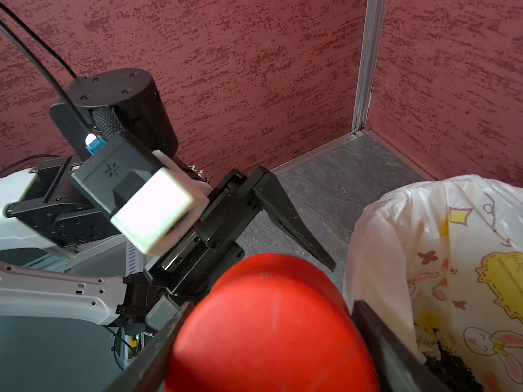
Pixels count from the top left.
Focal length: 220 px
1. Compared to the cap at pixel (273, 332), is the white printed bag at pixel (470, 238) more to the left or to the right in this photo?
Right.
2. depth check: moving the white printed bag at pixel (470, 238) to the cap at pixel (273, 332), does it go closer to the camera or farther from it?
Closer.
